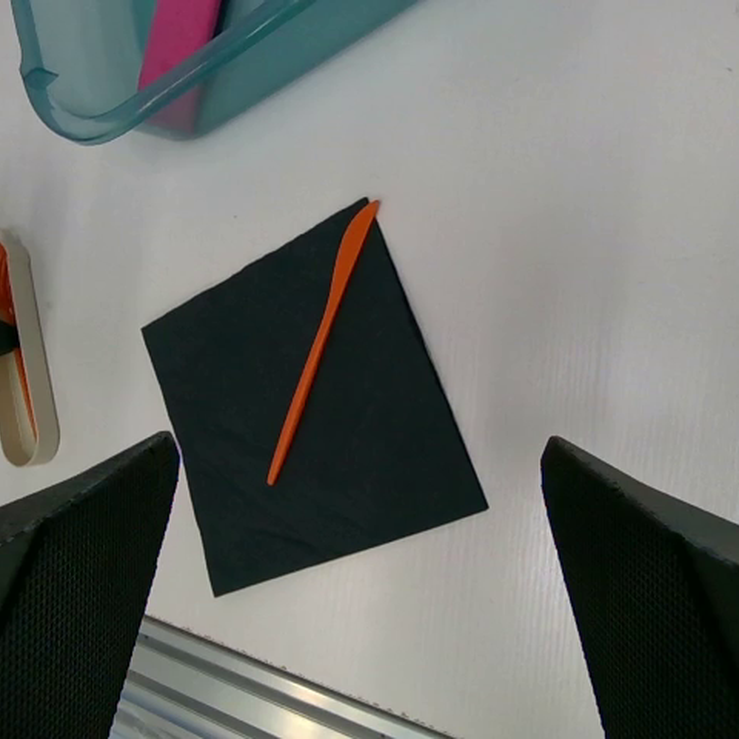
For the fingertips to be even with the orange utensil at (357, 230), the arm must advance 0.22 m.
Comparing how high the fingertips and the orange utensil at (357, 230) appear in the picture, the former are lower.
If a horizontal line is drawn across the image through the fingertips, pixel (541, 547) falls below it.
